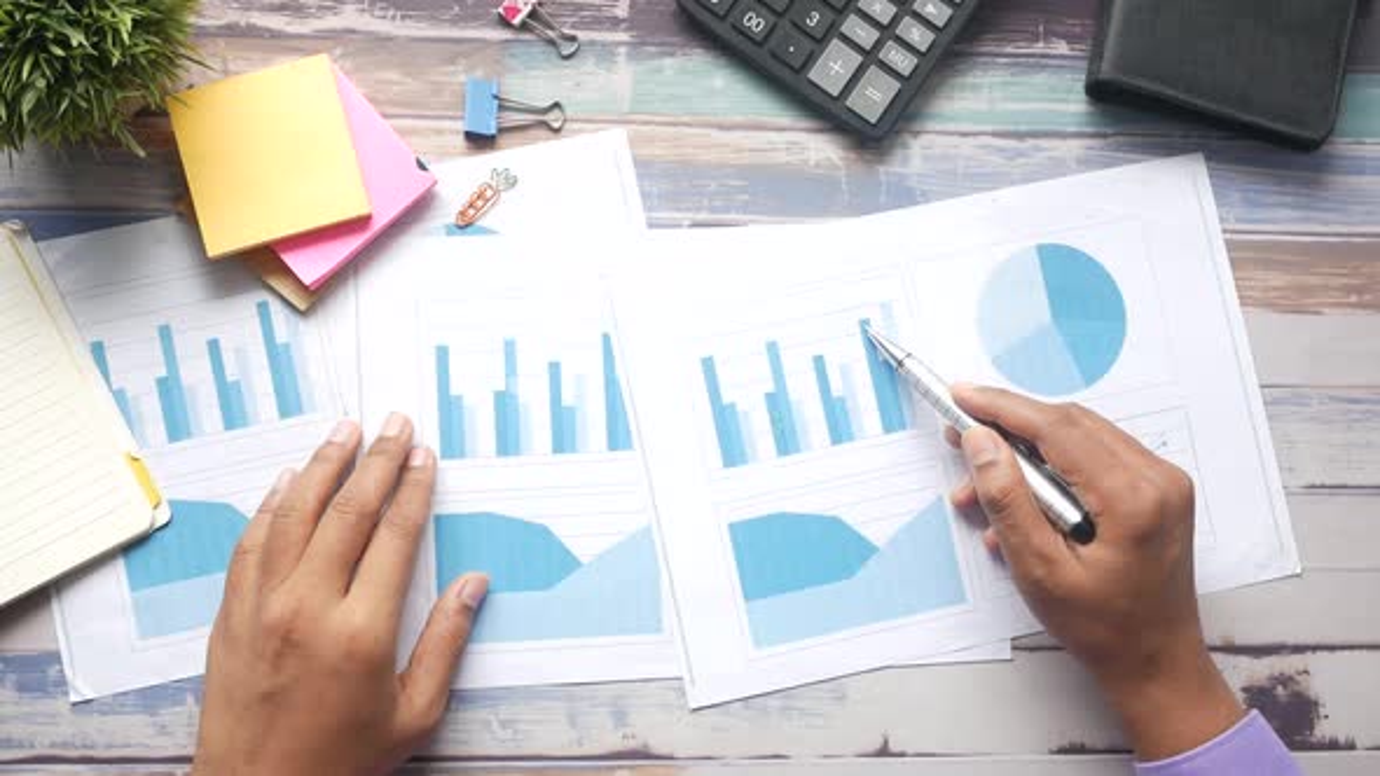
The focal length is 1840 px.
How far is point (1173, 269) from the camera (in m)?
0.877
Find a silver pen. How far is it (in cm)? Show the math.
Location: (1023, 449)
Endpoints: (868, 328), (1095, 534)
Span in the image = √((1095 − 868)² + (534 − 328)²) = 307 px
True span ≈ 13.7 cm
Depth = focal length × true span / span in the image = 1840 × 13.7 / 307 = 82.1 cm
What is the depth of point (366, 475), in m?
0.845
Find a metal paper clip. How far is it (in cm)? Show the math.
Location: (490, 111)
Endpoints: (466, 106), (564, 120)
Span in the image = √((564 − 466)² + (120 − 106)²) = 99 px
True span ≈ 4.7 cm
Depth = focal length × true span / span in the image = 1840 × 4.7 / 99 = 87.4 cm
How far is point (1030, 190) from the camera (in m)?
0.881
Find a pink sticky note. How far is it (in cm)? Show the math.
Location: (380, 183)
Endpoints: (314, 288), (391, 127)
Span in the image = √((391 − 314)² + (288 − 127)²) = 178 px
True span ≈ 8.4 cm
Depth = focal length × true span / span in the image = 1840 × 8.4 / 178 = 86.8 cm
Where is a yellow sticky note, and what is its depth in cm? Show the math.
Location: (267, 155)
Endpoints: (202, 239), (333, 71)
Span in the image = √((333 − 202)² + (239 − 71)²) = 213 px
True span ≈ 9.9 cm
Depth = focal length × true span / span in the image = 1840 × 9.9 / 213 = 85.5 cm
